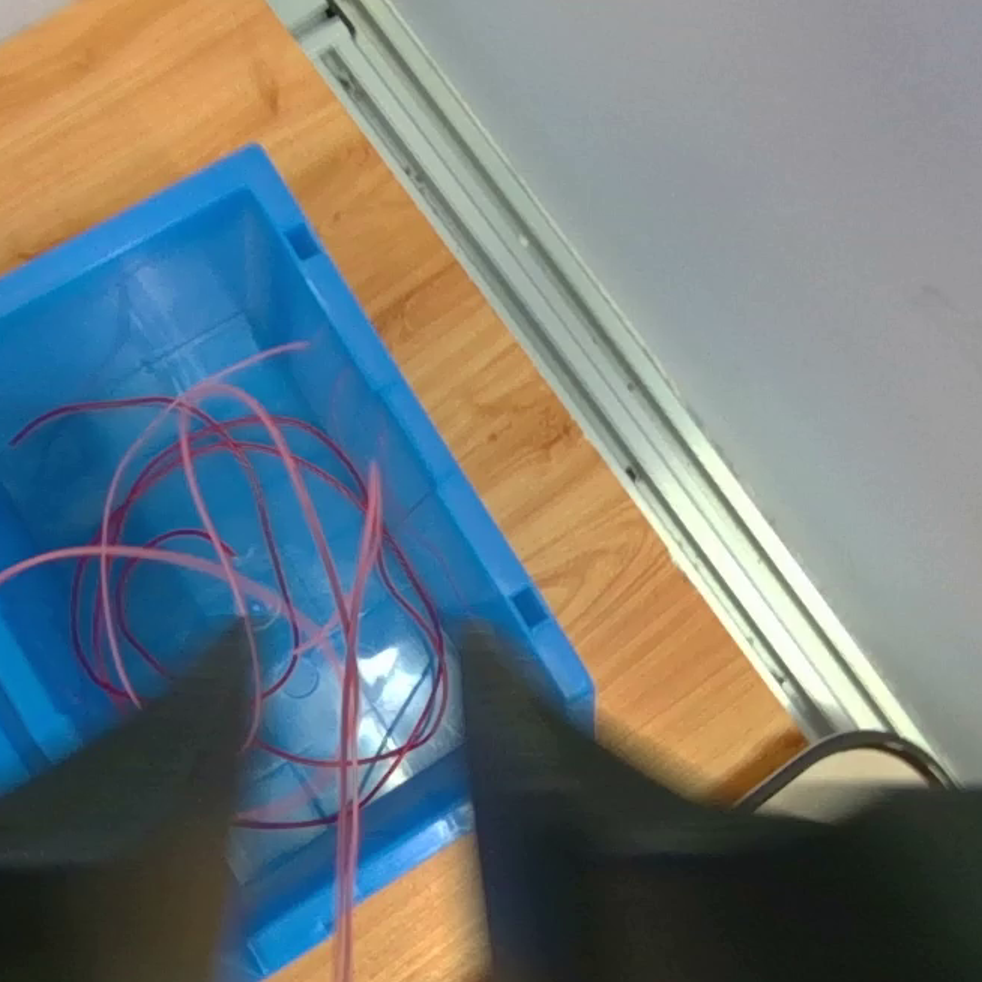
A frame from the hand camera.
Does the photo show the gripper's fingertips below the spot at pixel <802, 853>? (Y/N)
N.
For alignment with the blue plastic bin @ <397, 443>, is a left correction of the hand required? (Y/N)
N.
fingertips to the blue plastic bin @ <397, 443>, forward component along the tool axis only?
5.7 in.
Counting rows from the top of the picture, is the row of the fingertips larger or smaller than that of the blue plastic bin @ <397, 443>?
Larger.
